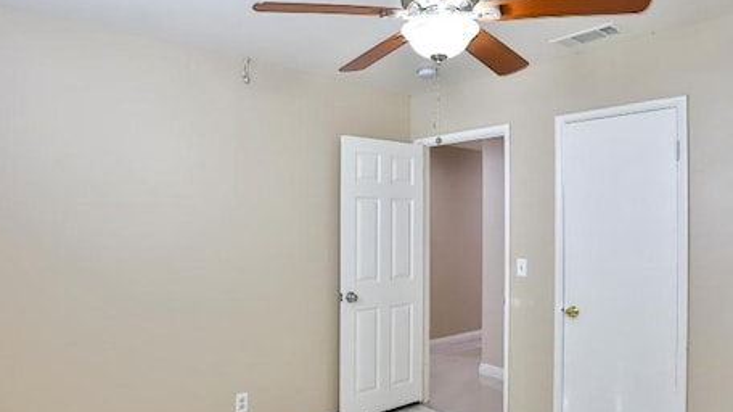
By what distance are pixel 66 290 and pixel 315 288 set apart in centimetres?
153

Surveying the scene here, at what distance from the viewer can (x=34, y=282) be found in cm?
236

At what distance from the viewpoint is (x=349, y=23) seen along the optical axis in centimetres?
259

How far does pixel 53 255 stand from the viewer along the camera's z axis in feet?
7.94

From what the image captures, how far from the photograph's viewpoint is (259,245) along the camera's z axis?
125 inches

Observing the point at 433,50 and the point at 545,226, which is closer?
the point at 433,50

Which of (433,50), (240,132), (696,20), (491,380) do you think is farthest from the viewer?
(491,380)

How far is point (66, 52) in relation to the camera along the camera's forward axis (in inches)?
98.2

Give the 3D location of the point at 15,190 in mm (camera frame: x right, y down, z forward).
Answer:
(-1670, -73, 2318)

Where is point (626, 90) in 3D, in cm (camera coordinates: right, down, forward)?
(140, -62, 288)

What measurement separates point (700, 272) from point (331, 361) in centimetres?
222

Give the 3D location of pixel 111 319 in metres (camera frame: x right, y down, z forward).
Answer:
(-1.35, 0.60, 2.58)

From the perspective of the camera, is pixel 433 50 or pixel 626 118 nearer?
pixel 433 50

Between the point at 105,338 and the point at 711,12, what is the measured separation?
3.36 m

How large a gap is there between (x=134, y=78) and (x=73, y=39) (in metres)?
0.33

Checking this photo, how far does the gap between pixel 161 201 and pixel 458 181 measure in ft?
13.9

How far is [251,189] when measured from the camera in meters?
3.14

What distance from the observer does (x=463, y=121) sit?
3.67 metres

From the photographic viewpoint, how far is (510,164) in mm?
3396

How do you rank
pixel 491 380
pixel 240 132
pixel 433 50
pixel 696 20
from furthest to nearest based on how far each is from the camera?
pixel 491 380
pixel 240 132
pixel 696 20
pixel 433 50

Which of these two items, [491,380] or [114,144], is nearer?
[114,144]

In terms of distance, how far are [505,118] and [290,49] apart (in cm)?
147

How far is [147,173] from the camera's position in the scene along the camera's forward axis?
107 inches
